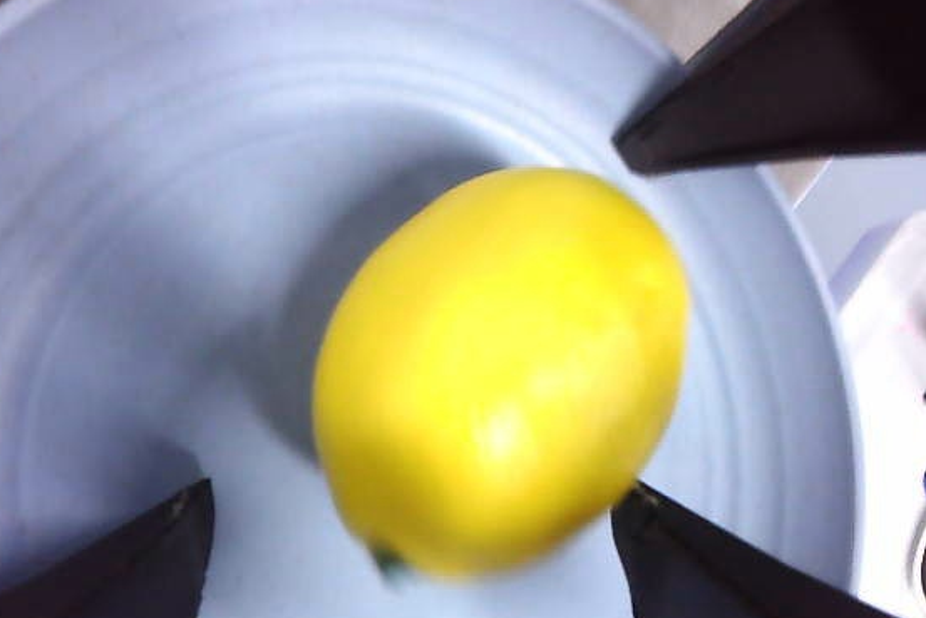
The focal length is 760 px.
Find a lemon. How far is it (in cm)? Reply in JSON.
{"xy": [498, 372], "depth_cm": 9.9}
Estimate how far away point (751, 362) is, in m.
0.165
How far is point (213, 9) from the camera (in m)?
0.120
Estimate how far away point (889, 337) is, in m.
0.345
